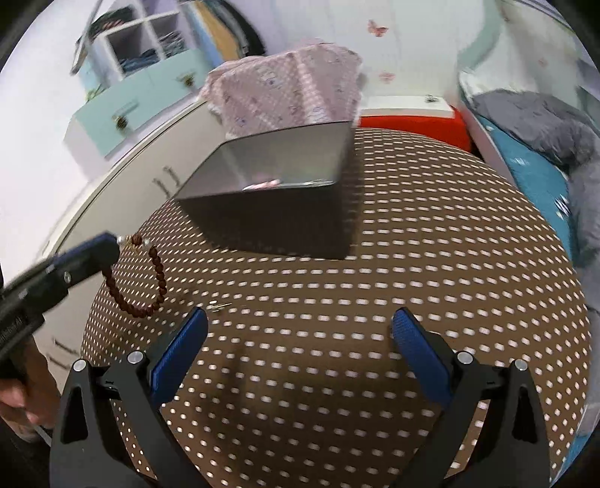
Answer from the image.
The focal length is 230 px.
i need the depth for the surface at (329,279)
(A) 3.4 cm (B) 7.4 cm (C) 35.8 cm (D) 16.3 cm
D
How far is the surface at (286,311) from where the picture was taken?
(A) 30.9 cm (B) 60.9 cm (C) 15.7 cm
C
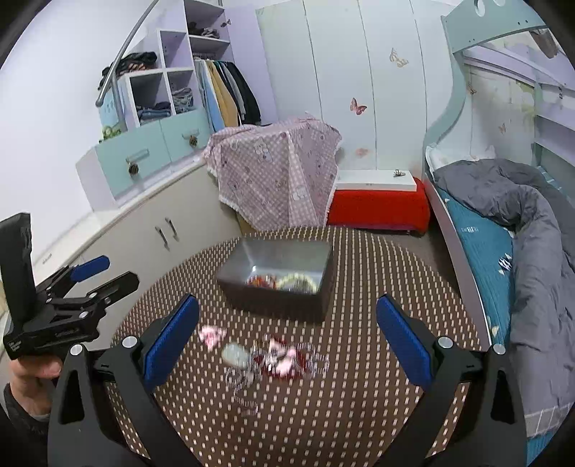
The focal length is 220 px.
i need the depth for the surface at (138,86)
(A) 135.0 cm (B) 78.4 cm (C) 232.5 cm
B
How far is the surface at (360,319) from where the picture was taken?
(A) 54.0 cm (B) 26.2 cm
B
